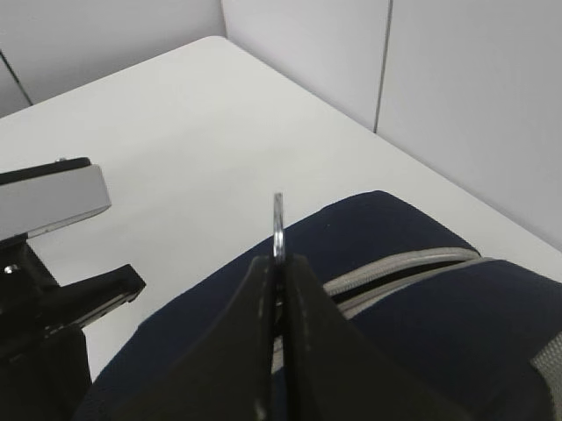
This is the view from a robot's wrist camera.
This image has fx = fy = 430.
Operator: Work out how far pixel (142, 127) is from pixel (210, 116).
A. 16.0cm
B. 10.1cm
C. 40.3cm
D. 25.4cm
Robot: B.
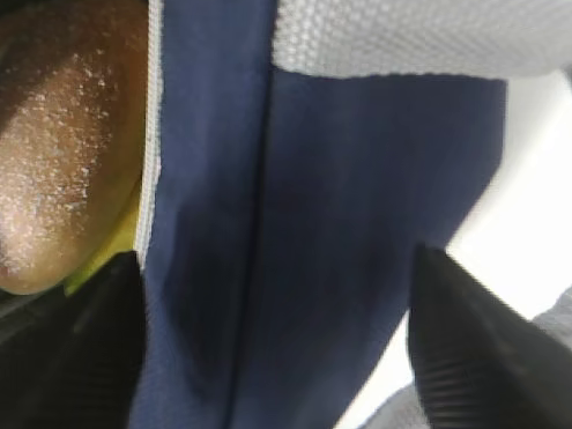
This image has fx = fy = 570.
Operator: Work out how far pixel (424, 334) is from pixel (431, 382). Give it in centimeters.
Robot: 0.8cm
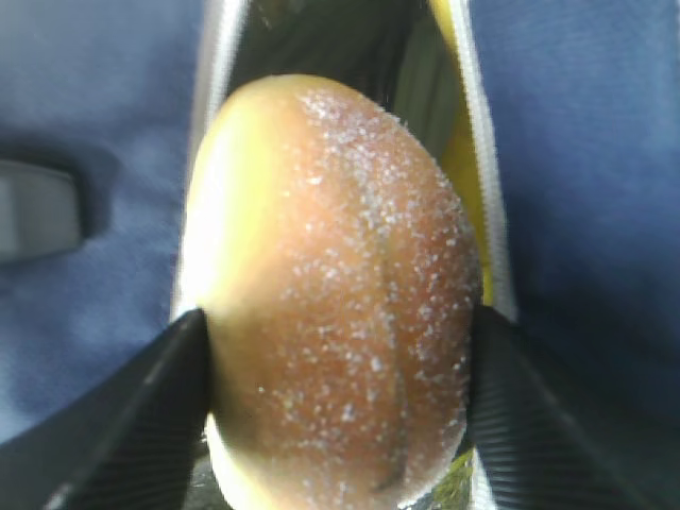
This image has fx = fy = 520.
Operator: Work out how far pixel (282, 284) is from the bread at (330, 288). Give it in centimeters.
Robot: 0.9cm
